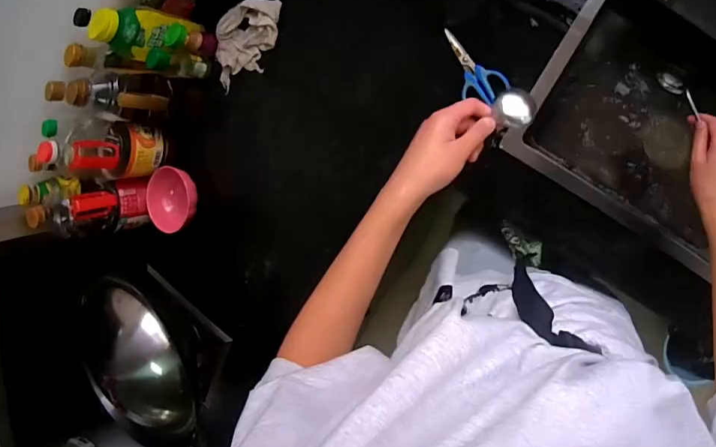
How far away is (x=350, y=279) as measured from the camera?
17.51 inches

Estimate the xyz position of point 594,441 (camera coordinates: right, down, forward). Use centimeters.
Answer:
(15.2, 15.0, 25.8)

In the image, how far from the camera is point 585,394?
290 mm

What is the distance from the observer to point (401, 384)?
28.0cm

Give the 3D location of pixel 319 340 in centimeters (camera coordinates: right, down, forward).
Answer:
(-4.0, 11.3, 44.2)

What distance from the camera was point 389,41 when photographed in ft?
2.35

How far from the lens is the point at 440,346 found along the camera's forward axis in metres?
0.30

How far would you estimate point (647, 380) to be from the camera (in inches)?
12.93

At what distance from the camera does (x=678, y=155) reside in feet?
2.16

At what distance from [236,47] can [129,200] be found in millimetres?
343

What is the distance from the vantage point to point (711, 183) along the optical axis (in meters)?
0.43

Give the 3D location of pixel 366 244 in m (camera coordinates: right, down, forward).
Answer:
(0.008, 0.021, 0.446)

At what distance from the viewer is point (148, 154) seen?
0.80 m
